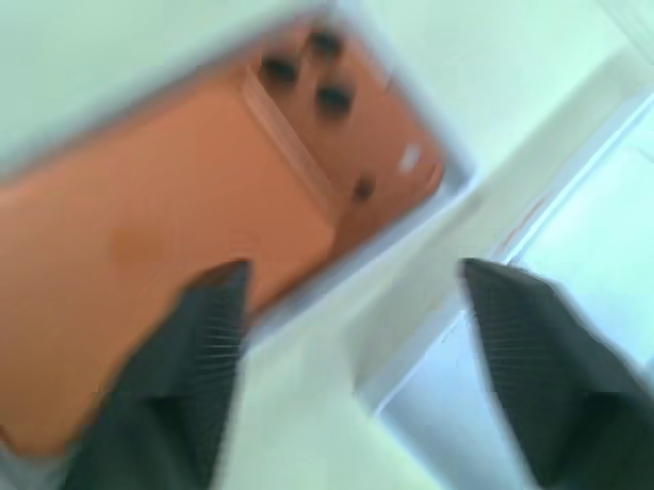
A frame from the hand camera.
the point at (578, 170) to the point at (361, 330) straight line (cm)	14.3
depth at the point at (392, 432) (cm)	16.4
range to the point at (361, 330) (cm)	17.1
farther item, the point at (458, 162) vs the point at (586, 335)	point at (458, 162)
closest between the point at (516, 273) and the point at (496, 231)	point at (516, 273)
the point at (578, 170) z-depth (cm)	20.7
